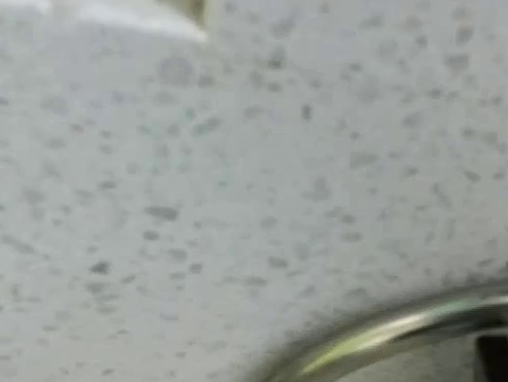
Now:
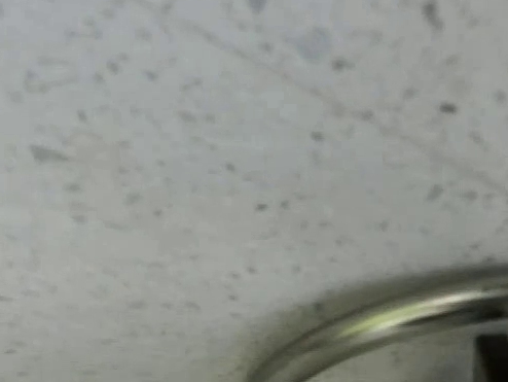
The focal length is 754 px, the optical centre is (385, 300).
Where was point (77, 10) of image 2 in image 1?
out of view
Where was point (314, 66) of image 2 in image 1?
out of view
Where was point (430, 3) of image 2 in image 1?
out of view
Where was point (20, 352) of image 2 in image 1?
out of view
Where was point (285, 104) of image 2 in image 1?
out of view
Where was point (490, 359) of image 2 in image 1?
on the gripper
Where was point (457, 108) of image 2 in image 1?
out of view
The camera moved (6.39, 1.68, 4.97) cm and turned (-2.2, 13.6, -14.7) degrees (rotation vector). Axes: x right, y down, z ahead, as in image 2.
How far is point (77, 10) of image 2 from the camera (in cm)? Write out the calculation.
Same point in image 1: out of view, so can't triangulate
Estimated depth ~ 9.9 cm
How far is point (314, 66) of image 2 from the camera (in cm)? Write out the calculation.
Same point in image 1: out of view, so can't triangulate
Estimated depth ~ 10.9 cm
